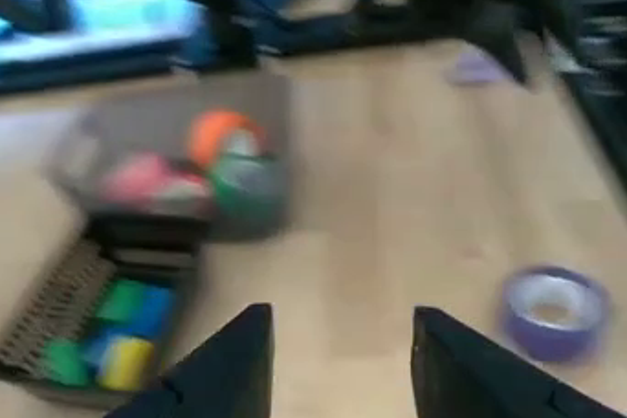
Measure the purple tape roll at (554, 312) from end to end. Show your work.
True size ≈ 6.3 cm
Endpoints: (551, 362), (558, 269)
Apparent size = sqrt((558 - 551)^2 + (362 - 269)^2) = 93 px
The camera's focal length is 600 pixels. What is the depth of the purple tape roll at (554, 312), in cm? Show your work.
Distance = focal length * true size / apparent size = 600 * 6.3 / 93 = 40.6 cm
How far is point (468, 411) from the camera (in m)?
0.079
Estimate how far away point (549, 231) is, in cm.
45.7
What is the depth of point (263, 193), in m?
0.499
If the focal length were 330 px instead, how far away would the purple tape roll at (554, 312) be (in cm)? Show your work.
Distance = focal length * true size / apparent size = 330 * 6.3 / 93 = 22.4 cm
